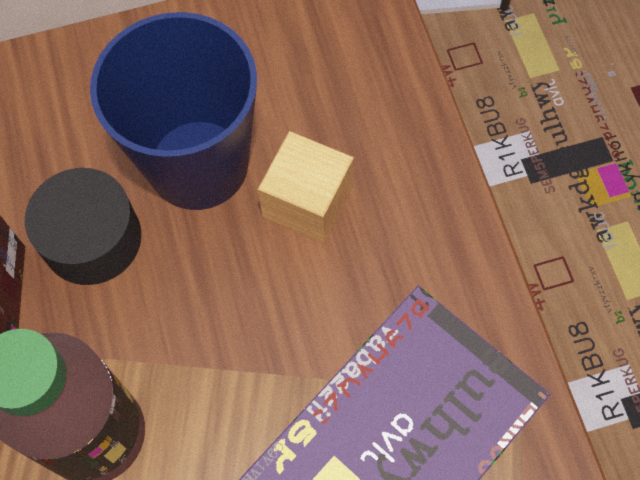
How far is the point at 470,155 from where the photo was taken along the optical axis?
0.52 meters

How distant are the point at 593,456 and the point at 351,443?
0.15 m

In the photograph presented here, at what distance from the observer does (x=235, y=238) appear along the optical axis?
504mm

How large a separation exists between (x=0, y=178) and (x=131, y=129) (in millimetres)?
87

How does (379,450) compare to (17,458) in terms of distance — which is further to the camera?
(17,458)

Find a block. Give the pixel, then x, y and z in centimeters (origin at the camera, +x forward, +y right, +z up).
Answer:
[306, 186], at (47.5, -0.7, 2.6)

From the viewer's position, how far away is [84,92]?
540 mm

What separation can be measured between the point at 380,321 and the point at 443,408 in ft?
0.36

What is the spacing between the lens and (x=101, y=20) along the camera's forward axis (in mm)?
558

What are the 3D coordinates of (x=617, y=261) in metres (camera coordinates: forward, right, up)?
(1.404, 0.433, -0.031)

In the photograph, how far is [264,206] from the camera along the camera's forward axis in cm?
49.2

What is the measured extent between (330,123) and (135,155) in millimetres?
129

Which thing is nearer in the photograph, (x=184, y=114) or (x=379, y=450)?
(x=379, y=450)

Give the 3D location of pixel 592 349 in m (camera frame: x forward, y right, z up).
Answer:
(1.355, 0.383, -0.154)

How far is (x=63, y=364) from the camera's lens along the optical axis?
365mm

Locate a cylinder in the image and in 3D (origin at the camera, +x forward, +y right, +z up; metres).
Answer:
(83,226), at (0.475, -0.116, 0.007)

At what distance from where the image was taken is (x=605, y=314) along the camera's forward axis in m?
1.37

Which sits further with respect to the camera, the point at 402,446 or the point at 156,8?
the point at 156,8

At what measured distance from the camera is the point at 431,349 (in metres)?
0.39
